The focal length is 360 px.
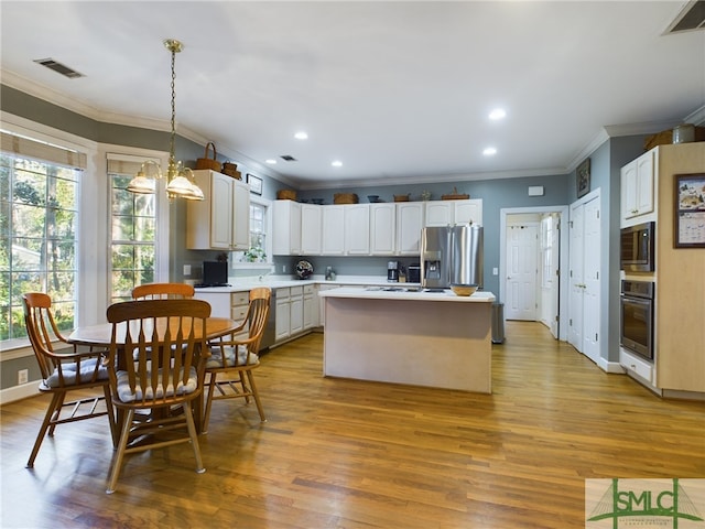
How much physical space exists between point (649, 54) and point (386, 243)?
4013mm

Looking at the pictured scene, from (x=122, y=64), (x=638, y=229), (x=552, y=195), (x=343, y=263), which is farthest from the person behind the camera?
(x=343, y=263)

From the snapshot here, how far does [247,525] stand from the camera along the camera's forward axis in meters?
1.62

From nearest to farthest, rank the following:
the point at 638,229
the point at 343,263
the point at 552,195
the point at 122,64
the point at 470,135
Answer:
the point at 122,64 < the point at 638,229 < the point at 470,135 < the point at 552,195 < the point at 343,263

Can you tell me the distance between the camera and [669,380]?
3166 mm

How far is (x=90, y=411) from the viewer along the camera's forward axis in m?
2.84

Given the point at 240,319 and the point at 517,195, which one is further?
the point at 517,195

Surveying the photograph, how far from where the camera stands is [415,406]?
118 inches

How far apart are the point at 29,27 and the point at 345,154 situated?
338 cm

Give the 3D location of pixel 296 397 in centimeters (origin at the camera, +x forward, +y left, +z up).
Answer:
(319, 50, -119)

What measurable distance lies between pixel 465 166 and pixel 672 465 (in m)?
4.38

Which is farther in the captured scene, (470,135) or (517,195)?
(517,195)

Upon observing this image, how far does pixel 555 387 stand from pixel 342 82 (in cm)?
346

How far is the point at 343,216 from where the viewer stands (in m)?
6.31

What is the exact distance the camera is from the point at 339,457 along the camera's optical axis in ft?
7.17

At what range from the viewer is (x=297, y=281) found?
19.5ft

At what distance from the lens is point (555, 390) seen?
11.1 feet

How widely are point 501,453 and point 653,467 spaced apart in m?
0.84

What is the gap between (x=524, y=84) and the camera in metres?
3.00

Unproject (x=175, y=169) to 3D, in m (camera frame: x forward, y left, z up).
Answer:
(2.59, 1.28, 0.69)

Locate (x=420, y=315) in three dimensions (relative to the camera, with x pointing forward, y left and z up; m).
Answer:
(3.49, -0.66, -0.50)

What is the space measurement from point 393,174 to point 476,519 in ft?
17.2

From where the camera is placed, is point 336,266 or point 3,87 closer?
point 3,87
